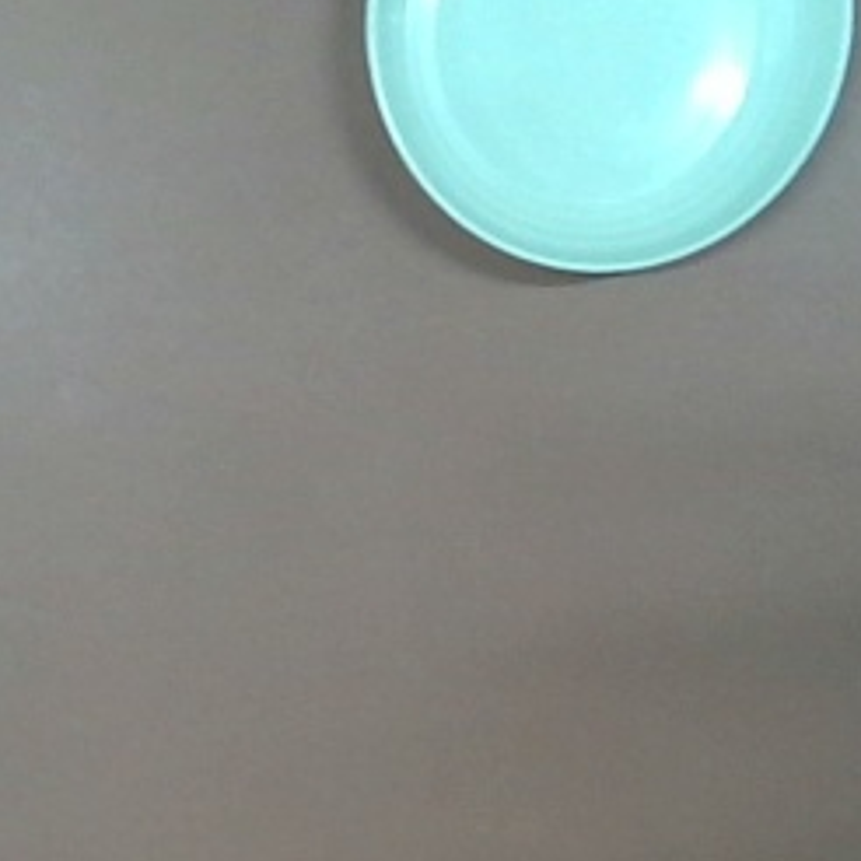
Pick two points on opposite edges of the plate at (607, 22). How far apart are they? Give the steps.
Real span ≈ 20.0 cm
Edge pixels: (365, 21), (852, 21)
Span in pixels = 852 − 365 = 487 px
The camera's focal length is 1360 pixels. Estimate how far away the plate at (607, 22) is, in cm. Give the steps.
Distance from the camera = focal length × real span / span in pixels = 1360 × 20.0 / 487 = 55.9 cm
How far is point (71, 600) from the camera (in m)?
0.633
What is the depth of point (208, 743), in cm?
64.7
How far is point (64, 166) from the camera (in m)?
0.592
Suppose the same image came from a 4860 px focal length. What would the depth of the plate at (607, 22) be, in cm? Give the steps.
Distance from the camera = focal length × real span / span in pixels = 4860 × 20.0 / 487 = 199.6 cm
